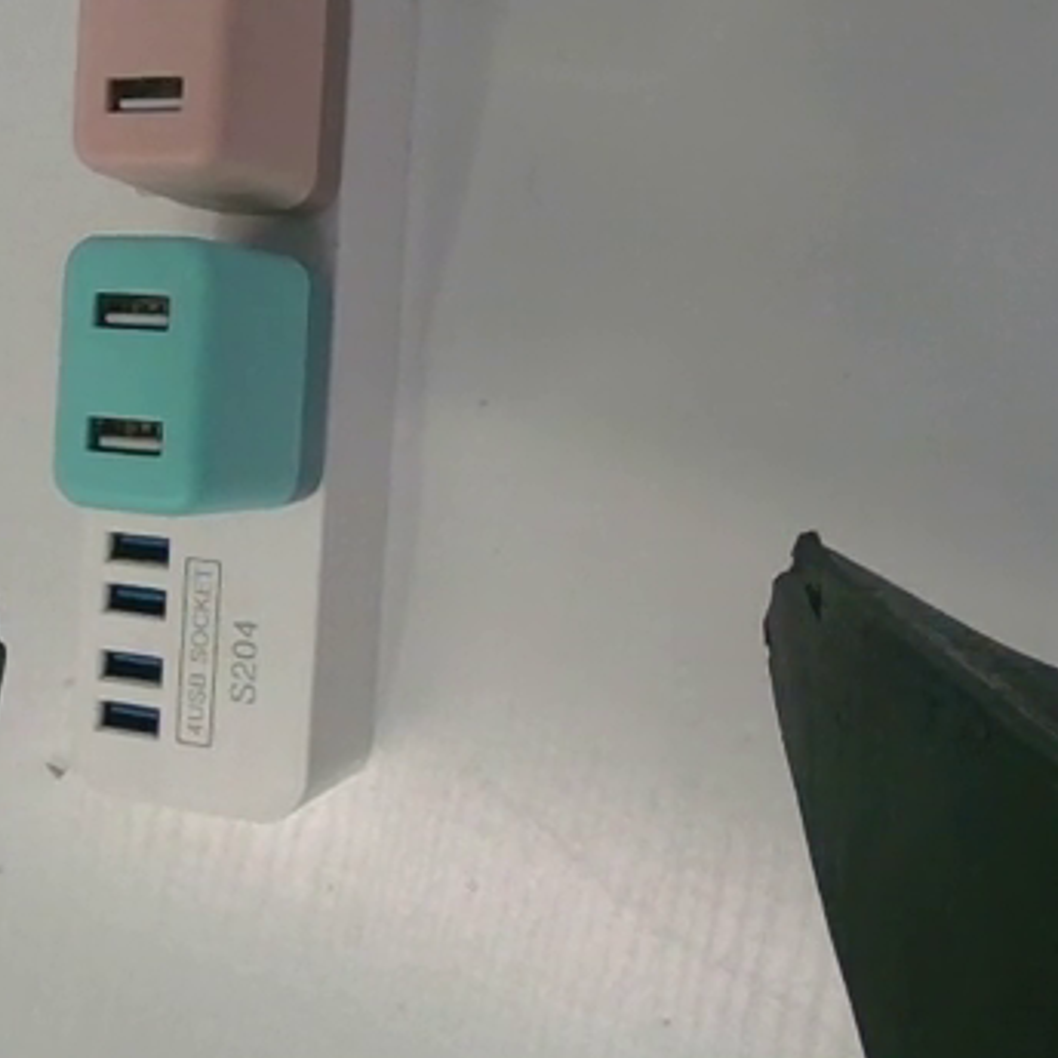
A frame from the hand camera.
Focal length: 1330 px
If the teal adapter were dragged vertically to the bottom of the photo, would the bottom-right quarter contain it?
No.

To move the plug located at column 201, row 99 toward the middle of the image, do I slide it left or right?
Right.

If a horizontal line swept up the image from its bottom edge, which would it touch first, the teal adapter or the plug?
The teal adapter.

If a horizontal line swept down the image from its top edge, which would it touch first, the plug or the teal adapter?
The plug.

